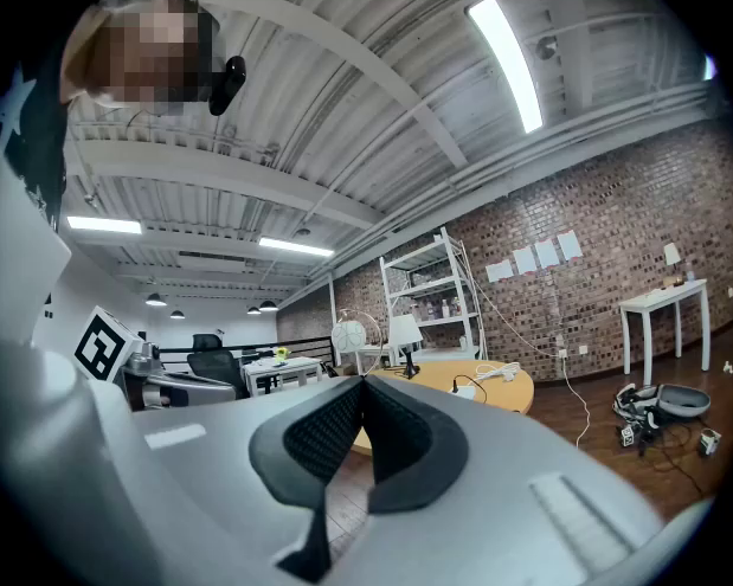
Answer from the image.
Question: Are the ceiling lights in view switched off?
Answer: No, the ceiling lights are on.

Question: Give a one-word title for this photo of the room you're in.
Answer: Workspace

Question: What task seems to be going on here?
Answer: It's not clear that any task has begun, as the gripper's jaws are closed with no object visible between them.

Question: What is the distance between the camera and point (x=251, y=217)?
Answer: Point (x=251, y=217) appears at a camera distance of 2.20 m.

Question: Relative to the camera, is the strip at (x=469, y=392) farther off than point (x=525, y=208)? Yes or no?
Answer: No

